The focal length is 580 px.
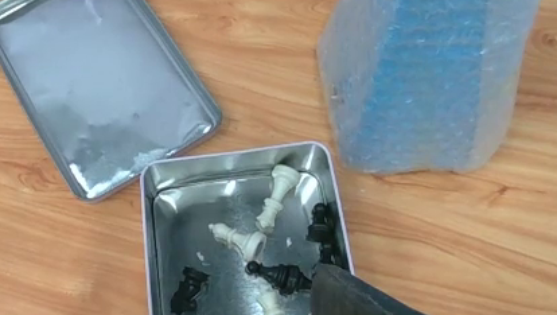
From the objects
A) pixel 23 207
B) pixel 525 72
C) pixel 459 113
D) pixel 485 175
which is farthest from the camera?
pixel 525 72

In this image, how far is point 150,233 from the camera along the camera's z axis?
349 millimetres

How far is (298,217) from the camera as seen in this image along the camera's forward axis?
0.39 m

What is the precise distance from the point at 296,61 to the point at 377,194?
0.380 ft

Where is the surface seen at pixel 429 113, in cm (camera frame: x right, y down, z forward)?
(8.2, -2.4, 35.0)

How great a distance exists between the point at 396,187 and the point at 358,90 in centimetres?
8.4

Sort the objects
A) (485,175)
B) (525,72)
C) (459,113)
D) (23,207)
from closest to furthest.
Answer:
(459,113)
(23,207)
(485,175)
(525,72)

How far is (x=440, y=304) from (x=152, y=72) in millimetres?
253

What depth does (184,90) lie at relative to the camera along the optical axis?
424 millimetres

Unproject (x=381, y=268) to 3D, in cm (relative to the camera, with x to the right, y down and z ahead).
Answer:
(6.3, 7.1, 38.1)

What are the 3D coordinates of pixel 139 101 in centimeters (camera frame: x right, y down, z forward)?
(-10.3, -4.1, 41.8)

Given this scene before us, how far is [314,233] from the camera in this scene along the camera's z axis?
380mm

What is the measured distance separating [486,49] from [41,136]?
28.5 centimetres

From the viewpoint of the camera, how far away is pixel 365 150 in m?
0.38

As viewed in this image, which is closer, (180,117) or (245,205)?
(245,205)

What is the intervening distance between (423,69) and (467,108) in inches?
1.71

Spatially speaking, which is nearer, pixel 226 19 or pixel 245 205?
pixel 245 205

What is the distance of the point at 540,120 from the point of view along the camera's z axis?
1.417 feet

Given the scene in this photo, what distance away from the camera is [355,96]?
360 mm

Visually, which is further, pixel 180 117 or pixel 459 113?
pixel 180 117

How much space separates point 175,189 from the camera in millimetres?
383

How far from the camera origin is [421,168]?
40.0cm

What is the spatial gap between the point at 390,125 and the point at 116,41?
0.22m
